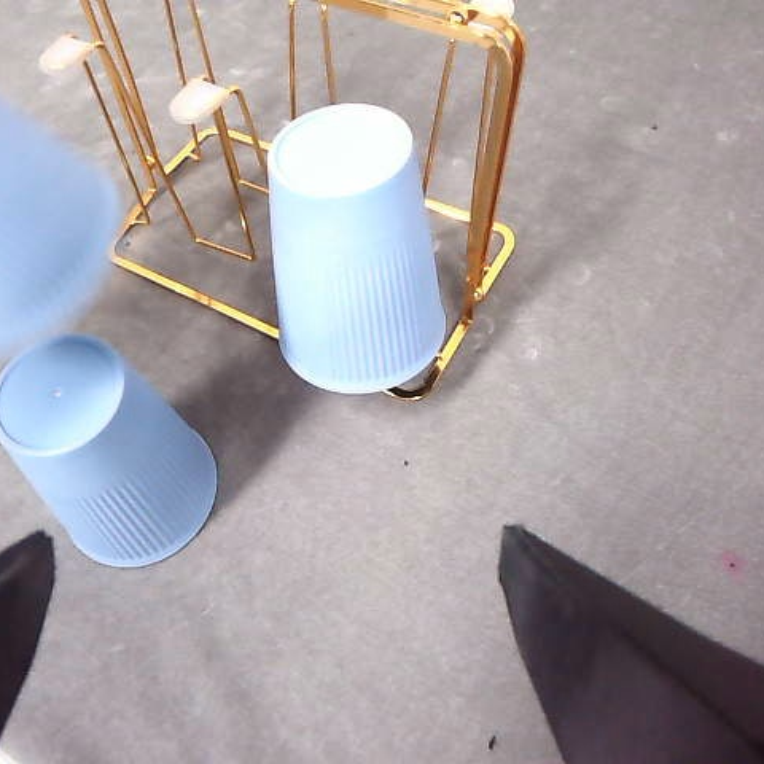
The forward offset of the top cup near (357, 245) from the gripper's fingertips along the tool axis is 17.3 cm.
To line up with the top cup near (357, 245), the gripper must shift right.
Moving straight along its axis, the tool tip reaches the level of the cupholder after 31.7 cm.
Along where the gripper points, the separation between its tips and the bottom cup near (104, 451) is 15.1 cm.
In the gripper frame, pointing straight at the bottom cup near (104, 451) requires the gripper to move down.
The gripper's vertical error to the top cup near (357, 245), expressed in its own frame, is 2.0 cm up.
